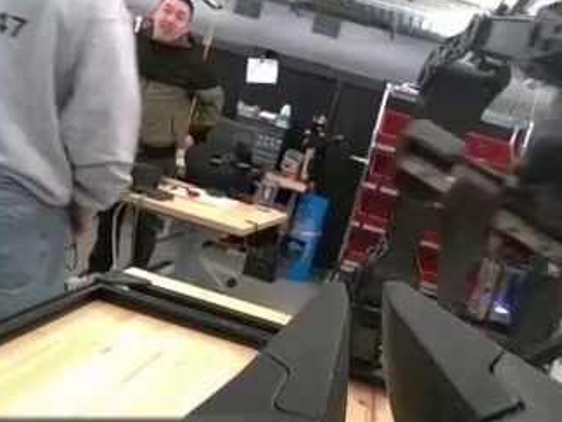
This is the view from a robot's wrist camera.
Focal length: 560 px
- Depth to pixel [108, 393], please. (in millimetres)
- 541 mm or so.
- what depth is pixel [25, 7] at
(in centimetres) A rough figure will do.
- Roughly 96 cm from the viewpoint.
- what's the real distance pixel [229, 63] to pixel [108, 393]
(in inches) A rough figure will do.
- Around 178 in.
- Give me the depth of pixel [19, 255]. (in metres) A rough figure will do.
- About 1.04 m from the camera.
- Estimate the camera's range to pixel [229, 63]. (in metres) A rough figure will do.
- The depth is 4.83 m.
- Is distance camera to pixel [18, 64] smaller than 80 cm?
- Nope
